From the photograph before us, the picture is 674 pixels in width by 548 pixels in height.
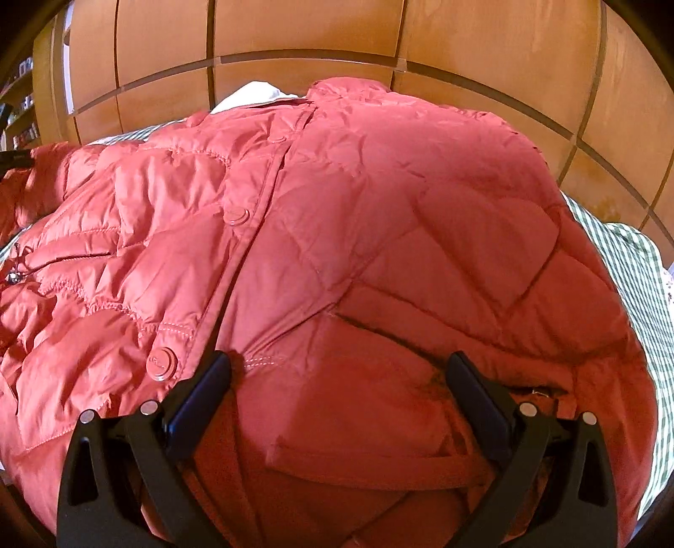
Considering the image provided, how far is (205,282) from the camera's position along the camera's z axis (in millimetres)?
120

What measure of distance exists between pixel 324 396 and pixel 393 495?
0.163 ft

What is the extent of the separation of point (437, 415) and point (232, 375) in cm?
9.0

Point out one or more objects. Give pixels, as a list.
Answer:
- wooden wardrobe (295, 42)

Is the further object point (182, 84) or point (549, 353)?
point (182, 84)

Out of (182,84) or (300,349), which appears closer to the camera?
(300,349)

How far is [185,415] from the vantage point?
0.212 ft

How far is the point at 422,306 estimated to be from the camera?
0.12 meters

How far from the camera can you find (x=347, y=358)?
0.350 ft

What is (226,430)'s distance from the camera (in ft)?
0.28

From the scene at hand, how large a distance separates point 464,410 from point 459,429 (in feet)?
0.04

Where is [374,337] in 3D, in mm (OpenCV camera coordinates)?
(18, 25, 115)

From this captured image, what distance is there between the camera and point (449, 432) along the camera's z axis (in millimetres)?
86

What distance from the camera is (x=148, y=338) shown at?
0.354ft

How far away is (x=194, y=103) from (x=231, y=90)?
0.09m

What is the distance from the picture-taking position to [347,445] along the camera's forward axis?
0.274 ft

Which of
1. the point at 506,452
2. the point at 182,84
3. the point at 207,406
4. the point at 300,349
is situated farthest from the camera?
the point at 182,84

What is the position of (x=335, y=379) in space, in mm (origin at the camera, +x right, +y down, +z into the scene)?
(1, 39, 100)
